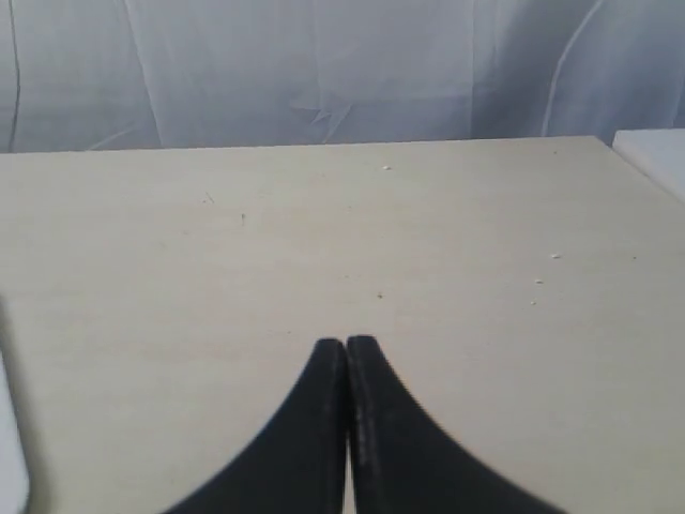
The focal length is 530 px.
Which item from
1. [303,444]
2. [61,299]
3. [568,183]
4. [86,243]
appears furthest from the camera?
[568,183]

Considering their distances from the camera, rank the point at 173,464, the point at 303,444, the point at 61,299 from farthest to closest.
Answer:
the point at 61,299, the point at 173,464, the point at 303,444

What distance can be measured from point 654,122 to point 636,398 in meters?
0.62

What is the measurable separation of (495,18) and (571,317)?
49.8 centimetres

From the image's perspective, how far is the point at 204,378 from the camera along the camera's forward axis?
364mm

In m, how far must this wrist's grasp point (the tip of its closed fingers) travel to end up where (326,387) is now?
0.03

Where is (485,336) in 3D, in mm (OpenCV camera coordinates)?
(106, 75, 390)

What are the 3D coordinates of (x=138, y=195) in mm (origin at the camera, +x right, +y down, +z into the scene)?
(-232, -45, 606)

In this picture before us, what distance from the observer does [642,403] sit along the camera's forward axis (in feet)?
1.10

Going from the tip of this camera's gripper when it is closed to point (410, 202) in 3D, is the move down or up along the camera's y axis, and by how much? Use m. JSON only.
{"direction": "up", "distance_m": 0.068}

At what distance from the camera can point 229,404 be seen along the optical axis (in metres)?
0.34

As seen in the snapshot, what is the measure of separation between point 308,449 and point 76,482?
291 millimetres

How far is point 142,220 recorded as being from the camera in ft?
1.83

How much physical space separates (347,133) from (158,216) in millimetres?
376

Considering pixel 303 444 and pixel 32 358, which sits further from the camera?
pixel 32 358

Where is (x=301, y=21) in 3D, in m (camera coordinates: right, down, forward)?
(-0.058, -0.305, 0.759)

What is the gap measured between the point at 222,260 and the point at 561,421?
306mm

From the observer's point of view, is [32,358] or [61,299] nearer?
[32,358]

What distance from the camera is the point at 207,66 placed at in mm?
807

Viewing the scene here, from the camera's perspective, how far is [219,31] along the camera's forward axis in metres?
0.78

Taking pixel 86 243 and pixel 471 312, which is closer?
pixel 471 312

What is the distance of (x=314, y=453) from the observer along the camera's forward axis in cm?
7.3

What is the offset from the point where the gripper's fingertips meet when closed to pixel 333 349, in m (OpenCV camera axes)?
(-0.003, -0.010, -0.010)

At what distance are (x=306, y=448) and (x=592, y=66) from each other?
0.83m

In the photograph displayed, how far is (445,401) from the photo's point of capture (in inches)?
13.40

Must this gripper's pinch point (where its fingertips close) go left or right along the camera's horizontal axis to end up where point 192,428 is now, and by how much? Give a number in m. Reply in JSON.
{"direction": "left", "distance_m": 0.094}

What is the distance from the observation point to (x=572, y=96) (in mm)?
796
